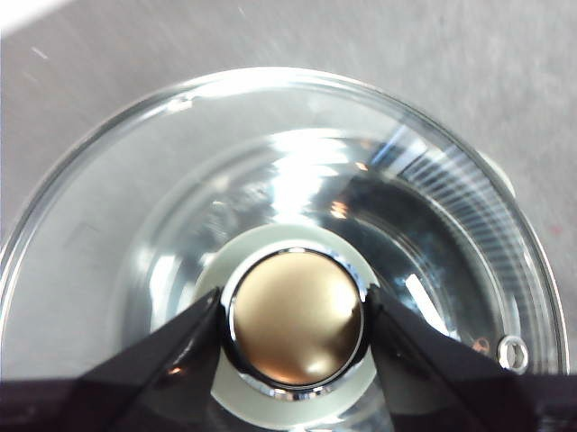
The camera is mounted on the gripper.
the depth at the spot at 95,392 (mm)?
Answer: That's 60mm.
Tell me the distance between the camera and the spot at 142,25. In mm, please.
Answer: Its depth is about 477mm.
Range to the spot at 214,296 (mm)?
Answer: About 118mm.
What's the depth to the spot at 539,350 (mm)?
Answer: Depth: 179mm.
What depth would a depth sensor at the camera report for the spot at 227,286 (mm)?
Answer: I'd say 116mm.
Straight-line distance, the spot at 539,350 to the spot at 214,296 (mm)?
Answer: It's about 147mm.
